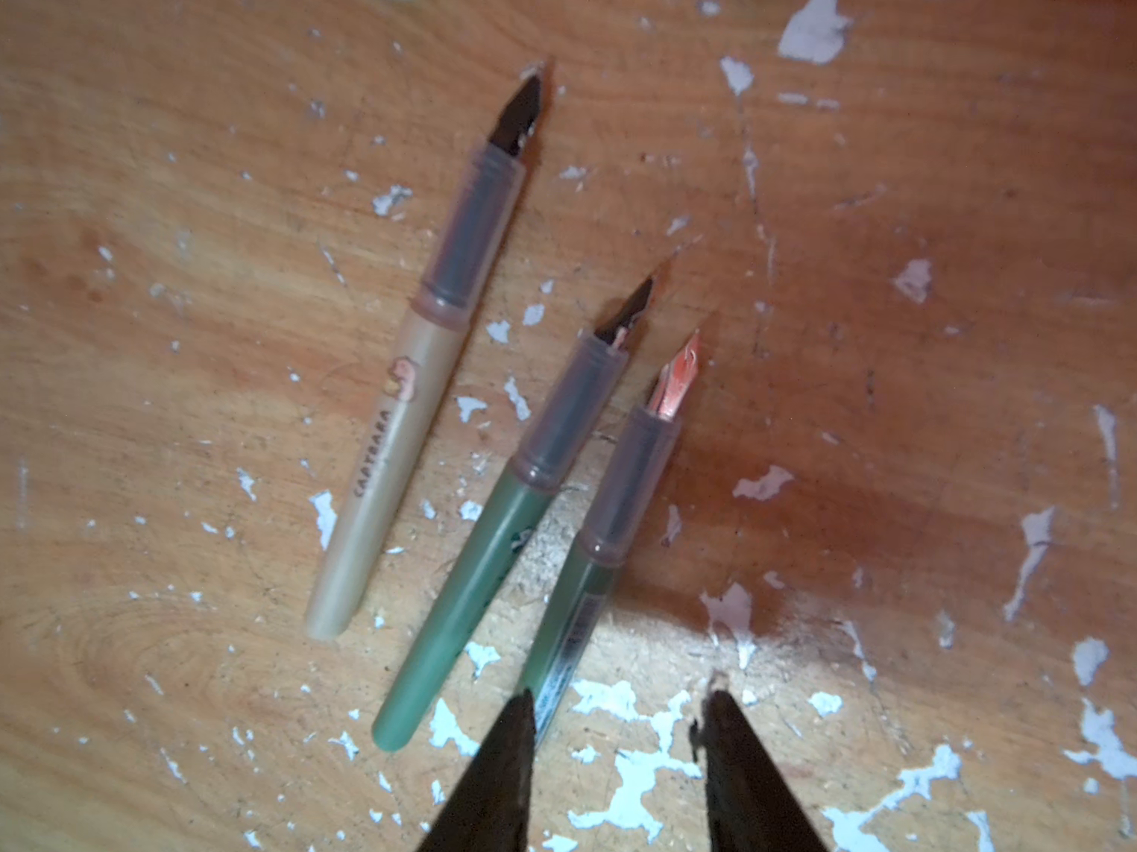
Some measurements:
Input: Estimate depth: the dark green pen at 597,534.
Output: 10.2 cm
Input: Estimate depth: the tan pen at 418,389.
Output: 10.4 cm
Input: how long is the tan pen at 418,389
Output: 12.4 cm
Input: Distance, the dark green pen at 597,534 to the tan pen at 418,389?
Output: 4.6 cm
